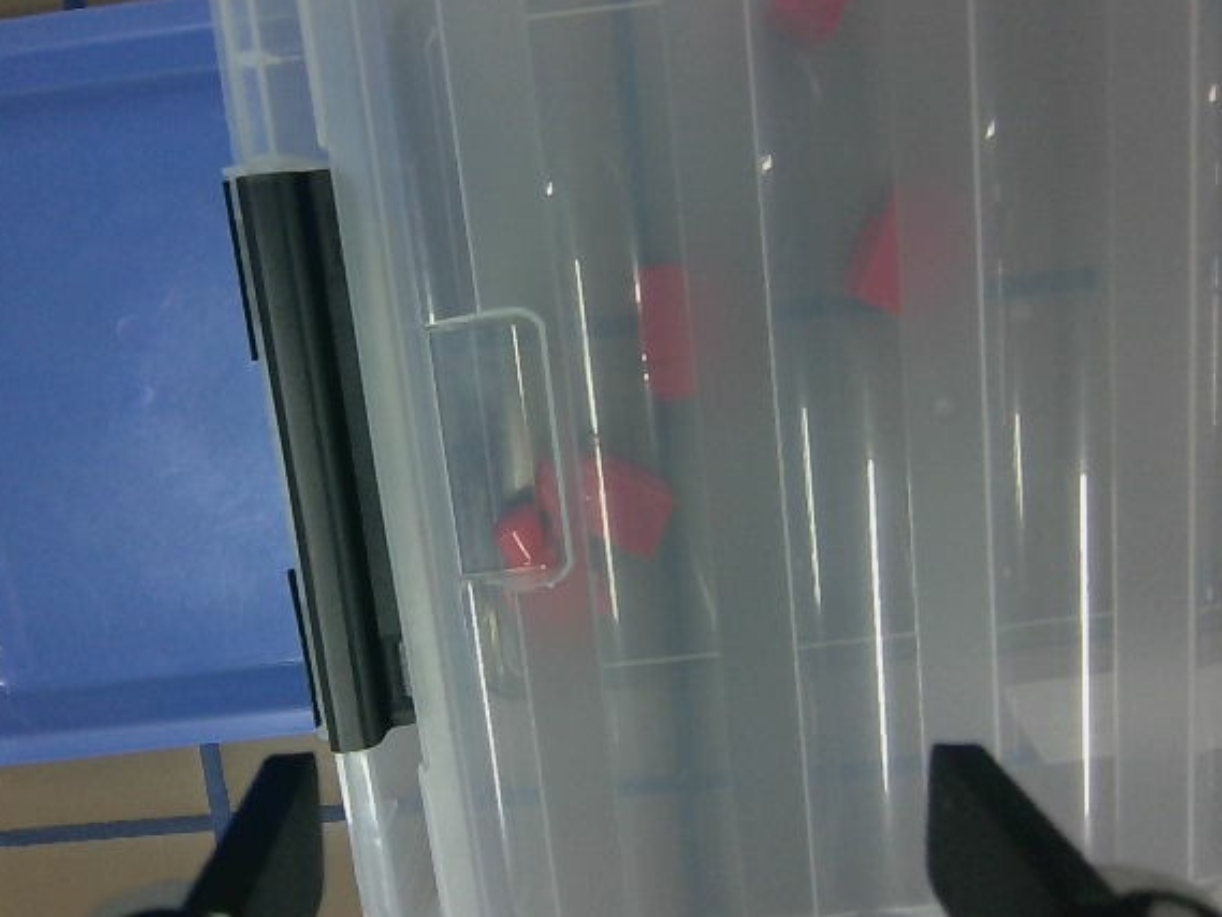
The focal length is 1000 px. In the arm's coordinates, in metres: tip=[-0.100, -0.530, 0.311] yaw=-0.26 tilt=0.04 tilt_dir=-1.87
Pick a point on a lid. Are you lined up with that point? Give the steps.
Lid: pixel (65, 473)
Where the gripper would land: (573, 436)
Gap right in the image ≈ -0.237 m
Gap up in the image ≈ -0.013 m
Image right, in the arm's axes = (cos(yaw), sin(yaw)) = (cos(-0.26), sin(-0.26)) = (0.966, -0.257)
Image up, in the arm's axes = (-sin(yaw), cos(yaw)) = (0.257, 0.966)
Move = gap right × image right + gap up × image up = -0.237 × (0.966, -0.257) + (-0.013) × (0.257, 0.966) = (-0.232, 0.048) m
New position = tip + move = (-0.100, -0.530) + (-0.232, 0.048) = (-0.332, -0.482) m
Distance to move = √((-0.232)² + 0.048²) = 0.237 m
Lined up (within 0.02 m)? 0.237 ≥ 0.02, so no
